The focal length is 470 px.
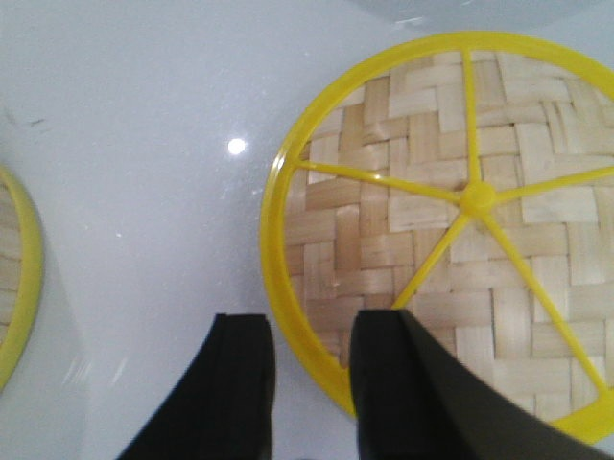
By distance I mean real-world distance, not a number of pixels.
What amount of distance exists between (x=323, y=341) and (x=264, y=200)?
8.3 cm

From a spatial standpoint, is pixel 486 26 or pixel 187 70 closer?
pixel 486 26

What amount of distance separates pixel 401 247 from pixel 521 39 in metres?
0.141

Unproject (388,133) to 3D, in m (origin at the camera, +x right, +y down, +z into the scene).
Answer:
(0.044, -0.045, 0.250)

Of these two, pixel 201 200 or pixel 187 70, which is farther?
pixel 187 70

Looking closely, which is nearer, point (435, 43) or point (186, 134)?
point (435, 43)

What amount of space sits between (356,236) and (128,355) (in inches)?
5.76

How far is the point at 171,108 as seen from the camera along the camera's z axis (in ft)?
1.030

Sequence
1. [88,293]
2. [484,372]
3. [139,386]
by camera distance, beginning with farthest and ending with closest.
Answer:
[88,293] > [139,386] > [484,372]

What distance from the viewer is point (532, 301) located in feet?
0.695

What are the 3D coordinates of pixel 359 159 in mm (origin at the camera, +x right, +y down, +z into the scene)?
(29, -31, 249)

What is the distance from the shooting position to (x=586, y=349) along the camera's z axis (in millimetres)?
209

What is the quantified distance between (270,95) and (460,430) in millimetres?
264

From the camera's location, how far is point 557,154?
0.229 m

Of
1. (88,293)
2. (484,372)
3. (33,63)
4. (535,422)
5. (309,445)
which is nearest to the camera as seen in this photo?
(535,422)

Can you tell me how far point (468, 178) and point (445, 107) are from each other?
1.79 inches

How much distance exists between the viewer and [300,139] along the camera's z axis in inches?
10.56

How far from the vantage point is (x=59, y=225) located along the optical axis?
300 millimetres

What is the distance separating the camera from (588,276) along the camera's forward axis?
0.213 m

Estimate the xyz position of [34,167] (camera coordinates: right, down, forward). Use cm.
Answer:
(-17.9, -3.4, 31.6)

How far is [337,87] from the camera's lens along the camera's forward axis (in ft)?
0.904

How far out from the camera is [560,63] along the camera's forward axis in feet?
0.838

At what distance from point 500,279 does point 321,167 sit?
0.105 m
